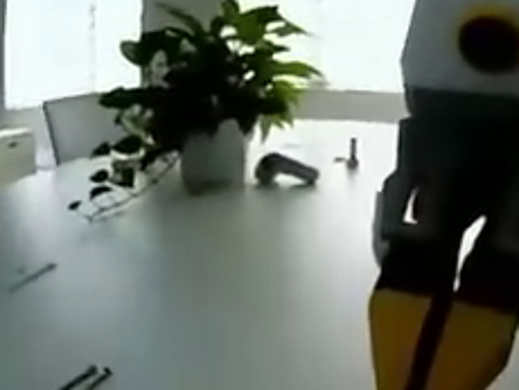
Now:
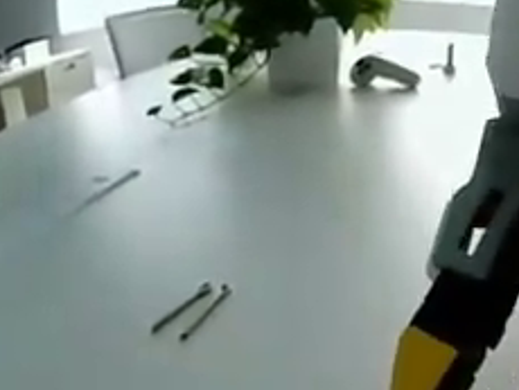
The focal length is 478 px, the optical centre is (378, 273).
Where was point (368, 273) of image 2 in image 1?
[224, 359]
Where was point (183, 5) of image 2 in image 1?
[105, 103]
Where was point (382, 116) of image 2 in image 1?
[284, 210]
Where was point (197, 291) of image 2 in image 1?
[84, 371]
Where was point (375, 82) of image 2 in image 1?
[278, 178]
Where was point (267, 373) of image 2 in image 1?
out of view
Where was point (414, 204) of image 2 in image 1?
[279, 297]
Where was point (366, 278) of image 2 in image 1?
[222, 363]
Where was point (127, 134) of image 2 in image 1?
[51, 226]
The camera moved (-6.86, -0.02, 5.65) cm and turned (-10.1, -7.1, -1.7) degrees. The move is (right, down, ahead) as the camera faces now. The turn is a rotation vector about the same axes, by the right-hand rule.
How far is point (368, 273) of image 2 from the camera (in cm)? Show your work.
Match in image 1: (224, 359)
Lens distortion: too large to triangulate
Depth by eye ~ 31.3 cm
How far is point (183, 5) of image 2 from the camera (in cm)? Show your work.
Match in image 1: (105, 103)
Lens distortion: too large to triangulate
Depth by eye ~ 66.0 cm
